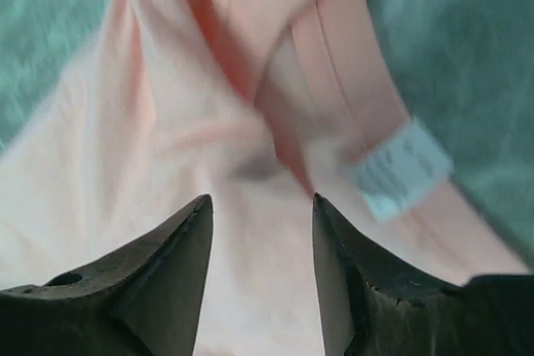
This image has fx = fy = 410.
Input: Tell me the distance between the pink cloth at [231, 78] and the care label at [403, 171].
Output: 7.4 centimeters
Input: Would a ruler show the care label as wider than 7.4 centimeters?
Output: nope
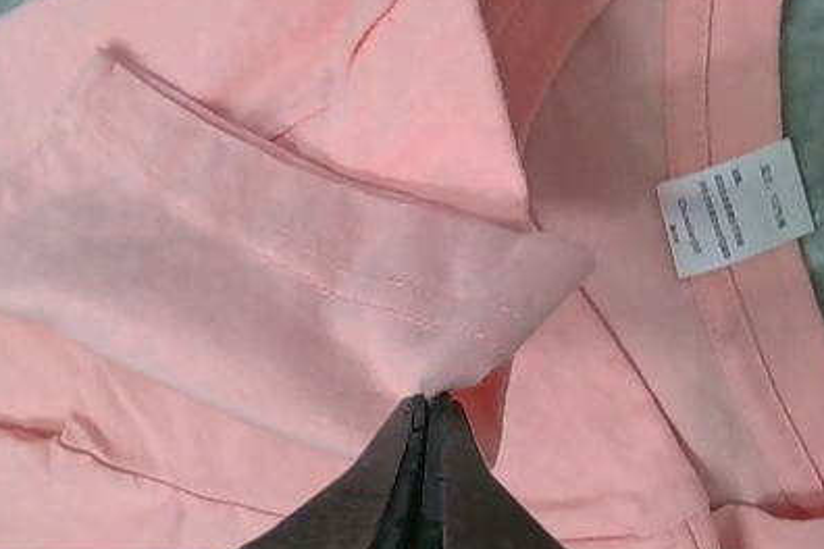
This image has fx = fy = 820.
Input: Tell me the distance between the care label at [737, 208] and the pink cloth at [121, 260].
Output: 16.5 centimeters
